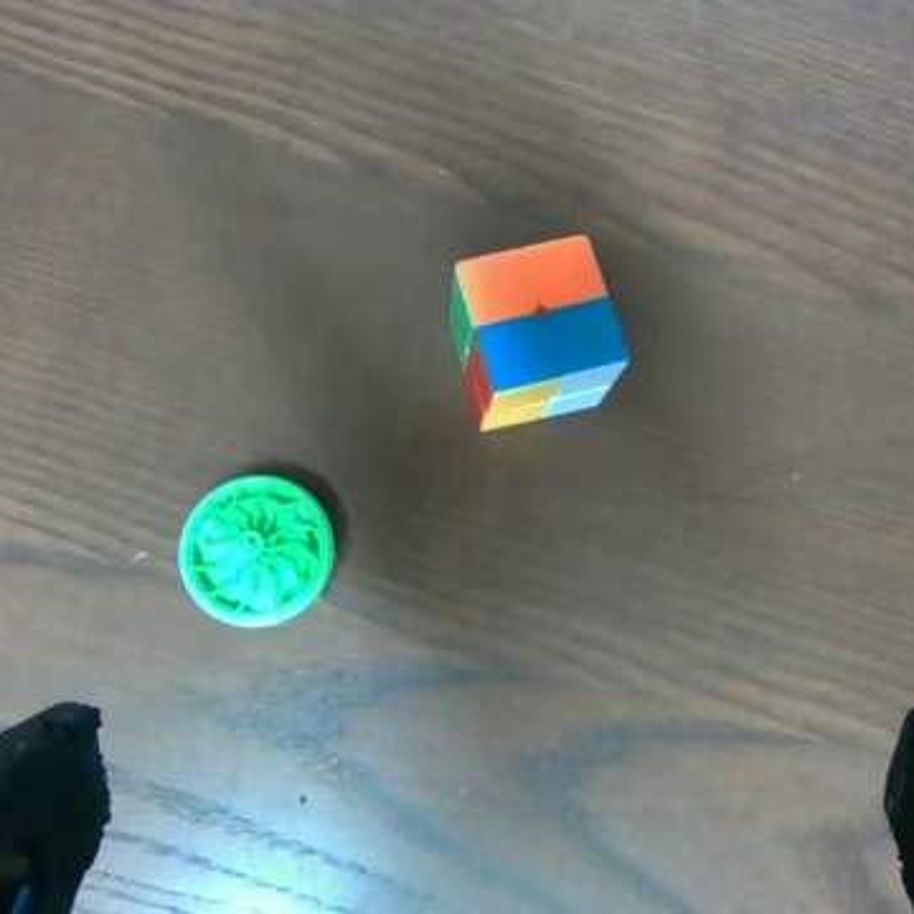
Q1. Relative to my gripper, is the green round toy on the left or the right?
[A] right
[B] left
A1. [B]

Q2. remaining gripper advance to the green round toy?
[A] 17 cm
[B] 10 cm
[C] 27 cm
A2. [A]

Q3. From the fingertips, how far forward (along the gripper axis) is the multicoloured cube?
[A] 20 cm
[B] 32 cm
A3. [A]

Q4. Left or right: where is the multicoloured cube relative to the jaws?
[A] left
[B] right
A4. [B]

